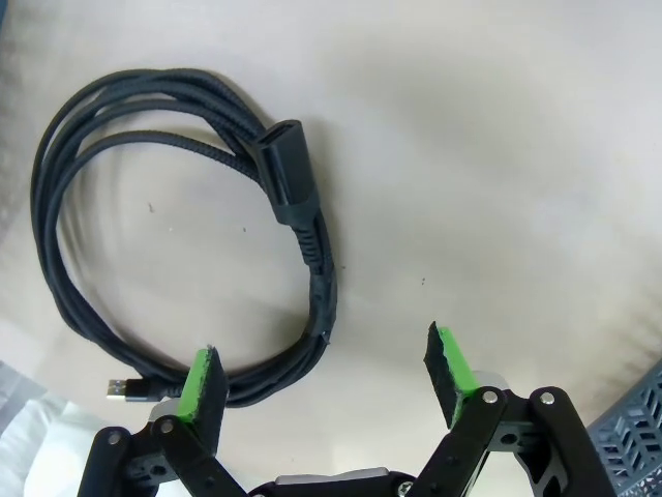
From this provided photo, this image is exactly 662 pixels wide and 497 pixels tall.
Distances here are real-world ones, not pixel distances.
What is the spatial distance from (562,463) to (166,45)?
181 mm

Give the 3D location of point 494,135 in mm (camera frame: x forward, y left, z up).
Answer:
(133, -63, 46)

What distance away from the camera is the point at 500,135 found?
133mm

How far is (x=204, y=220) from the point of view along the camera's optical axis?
153 mm

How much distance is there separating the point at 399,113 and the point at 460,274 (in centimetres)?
7.8

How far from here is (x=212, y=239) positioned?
0.520 feet

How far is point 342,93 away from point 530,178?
85 mm

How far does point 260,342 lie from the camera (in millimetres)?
188

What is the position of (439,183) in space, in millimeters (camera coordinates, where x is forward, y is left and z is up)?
(144, -42, 28)

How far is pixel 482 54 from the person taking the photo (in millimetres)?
117

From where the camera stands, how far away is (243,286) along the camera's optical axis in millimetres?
171

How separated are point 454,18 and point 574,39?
2.07 inches

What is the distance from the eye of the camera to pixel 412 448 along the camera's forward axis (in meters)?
0.242

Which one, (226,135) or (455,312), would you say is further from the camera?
(455,312)

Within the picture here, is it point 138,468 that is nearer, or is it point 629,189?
point 138,468

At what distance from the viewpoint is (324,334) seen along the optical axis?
16.7 centimetres

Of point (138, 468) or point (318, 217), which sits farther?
point (318, 217)

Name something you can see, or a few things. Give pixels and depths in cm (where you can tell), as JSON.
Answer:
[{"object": "cord", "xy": [50, 223]}, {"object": "small metal-tipped connector", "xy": [122, 388], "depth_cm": 18.1}, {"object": "chunky black plug", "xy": [290, 176], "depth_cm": 11.4}]
